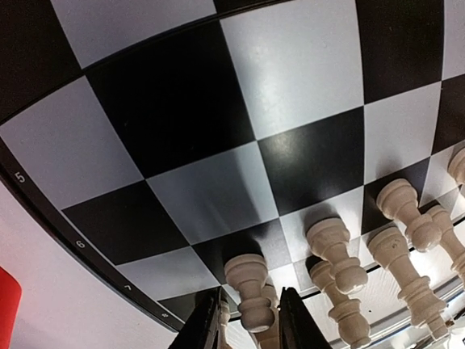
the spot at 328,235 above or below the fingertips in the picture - above
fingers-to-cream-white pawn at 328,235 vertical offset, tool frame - 25 mm up
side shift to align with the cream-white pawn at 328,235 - 28 mm right
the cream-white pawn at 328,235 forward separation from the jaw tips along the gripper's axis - 10 mm
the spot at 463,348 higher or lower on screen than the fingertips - lower
